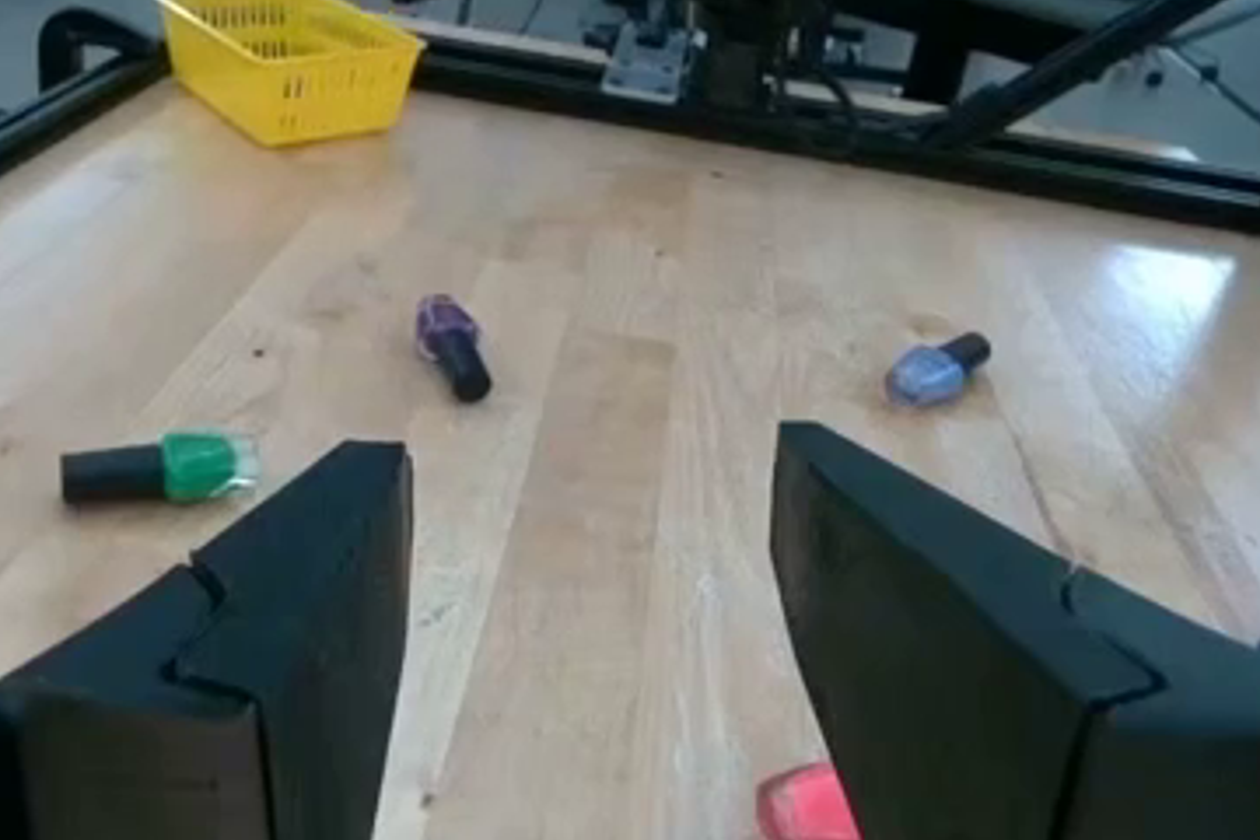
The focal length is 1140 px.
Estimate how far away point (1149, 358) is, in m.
0.536
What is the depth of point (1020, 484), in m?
0.429
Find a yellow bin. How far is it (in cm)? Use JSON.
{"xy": [313, 82], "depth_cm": 63.8}
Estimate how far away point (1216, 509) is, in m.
0.429
